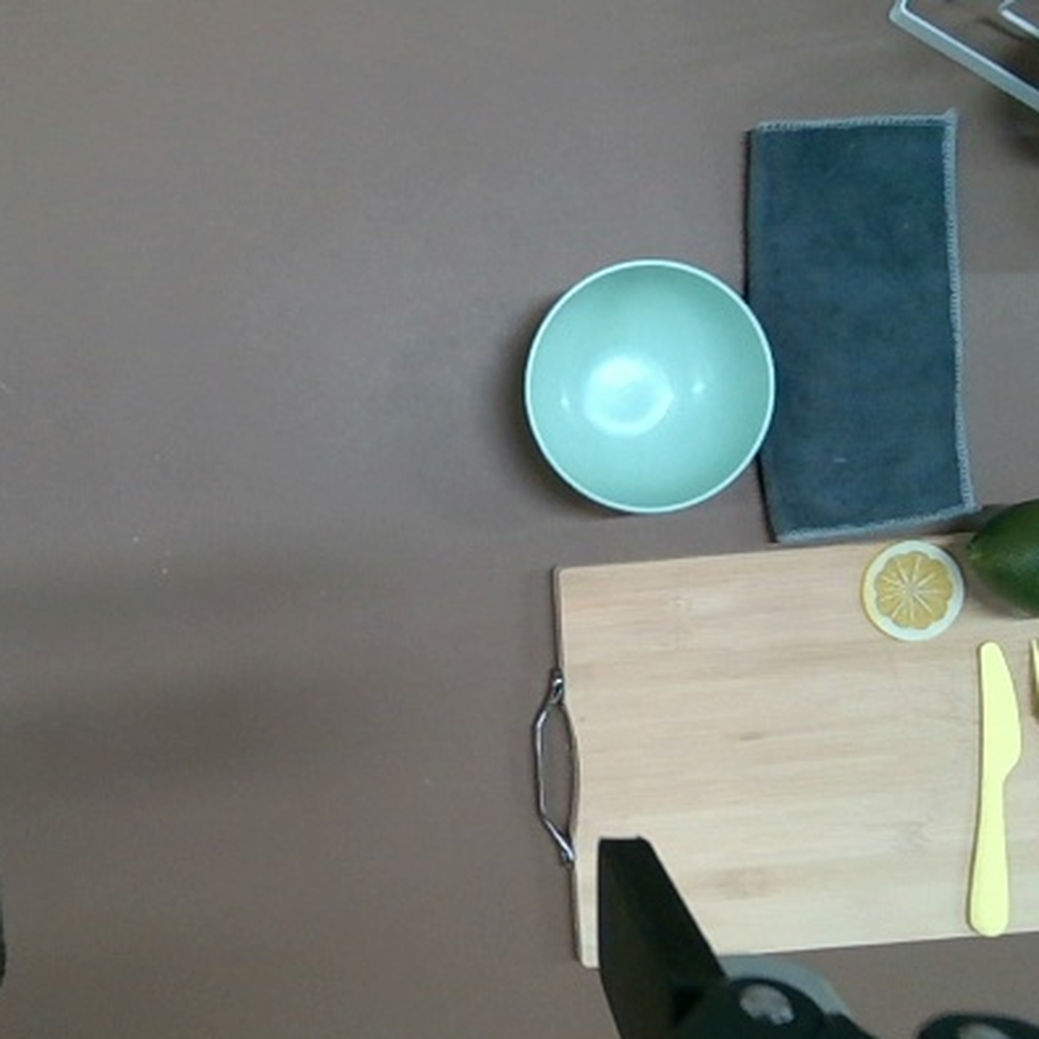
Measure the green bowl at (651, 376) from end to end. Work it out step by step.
Actual size ≈ 13.5 cm
Edge pixels: (649, 261), (649, 512)
Apparent size = 512 − 261 = 251 px
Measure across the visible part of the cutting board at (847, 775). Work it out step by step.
Actual size ≈ 23.2 cm
Edge pixels: (832, 548), (859, 943)
Apparent size = √((859 − 832)² + (943 − 548)²) = 396 px
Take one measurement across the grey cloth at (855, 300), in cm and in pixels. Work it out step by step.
Actual size ≈ 23.6 cm
Edge pixels: (846, 121), (868, 530)
Apparent size = √((868 − 846)² + (530 − 121)²) = 410 px
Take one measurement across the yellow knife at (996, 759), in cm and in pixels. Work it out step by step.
Actual size ≈ 16.8 cm
Edge pixels: (989, 935), (1001, 649)
Apparent size = √((1001 − 989)² + (935 − 649)²) = 286 px
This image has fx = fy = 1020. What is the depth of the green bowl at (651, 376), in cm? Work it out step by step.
Depth = focal length × actual size ÷ apparent size = 1020 × 13.5 ÷ 251 = 54.9 cm
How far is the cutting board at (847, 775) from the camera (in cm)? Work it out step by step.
Depth = focal length × actual size ÷ apparent size = 1020 × 23.2 ÷ 396 = 59.8 cm
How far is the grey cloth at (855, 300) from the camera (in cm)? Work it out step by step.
Depth = focal length × actual size ÷ apparent size = 1020 × 23.6 ÷ 410 = 58.7 cm
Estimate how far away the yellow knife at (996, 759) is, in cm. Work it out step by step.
Depth = focal length × actual size ÷ apparent size = 1020 × 16.8 ÷ 286 = 59.9 cm
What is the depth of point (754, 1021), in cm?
10.1
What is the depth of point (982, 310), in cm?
59.0
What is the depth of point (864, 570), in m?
0.58
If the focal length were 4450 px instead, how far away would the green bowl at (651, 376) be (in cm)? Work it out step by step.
Depth = focal length × actual size ÷ apparent size = 4450 × 13.5 ÷ 251 = 239.3 cm
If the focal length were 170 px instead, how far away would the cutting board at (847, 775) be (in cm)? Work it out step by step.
Depth = focal length × actual size ÷ apparent size = 170 × 23.2 ÷ 396 = 10.0 cm
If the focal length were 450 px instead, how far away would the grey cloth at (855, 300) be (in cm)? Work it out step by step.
Depth = focal length × actual size ÷ apparent size = 450 × 23.6 ÷ 410 = 25.9 cm
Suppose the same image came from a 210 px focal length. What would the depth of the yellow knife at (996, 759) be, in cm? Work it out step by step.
Depth = focal length × actual size ÷ apparent size = 210 × 16.8 ÷ 286 = 12.3 cm
